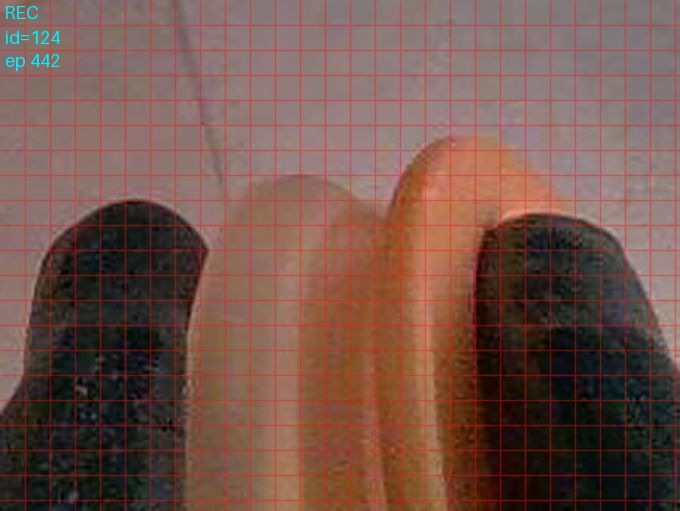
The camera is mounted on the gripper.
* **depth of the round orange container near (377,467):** 0.077 meters
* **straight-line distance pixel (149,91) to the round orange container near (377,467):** 0.685 meters
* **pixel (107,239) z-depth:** 0.091 meters
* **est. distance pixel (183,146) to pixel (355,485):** 0.667 meters
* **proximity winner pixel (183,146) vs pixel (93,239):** Pixel (93,239)
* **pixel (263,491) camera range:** 0.074 meters
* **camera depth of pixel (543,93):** 0.738 meters
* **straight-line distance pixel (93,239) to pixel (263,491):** 0.029 meters
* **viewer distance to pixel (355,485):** 0.076 meters
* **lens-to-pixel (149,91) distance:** 0.735 meters
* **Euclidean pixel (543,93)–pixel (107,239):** 0.675 meters
